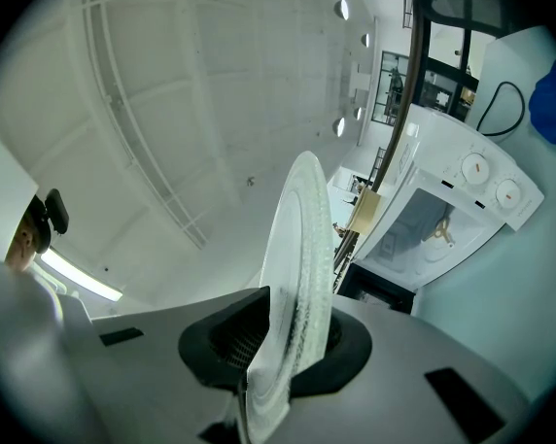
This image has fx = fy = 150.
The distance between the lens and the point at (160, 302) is 2.5 metres.
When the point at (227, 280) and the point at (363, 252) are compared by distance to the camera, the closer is the point at (363, 252).
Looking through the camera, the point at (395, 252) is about 0.4 metres away.
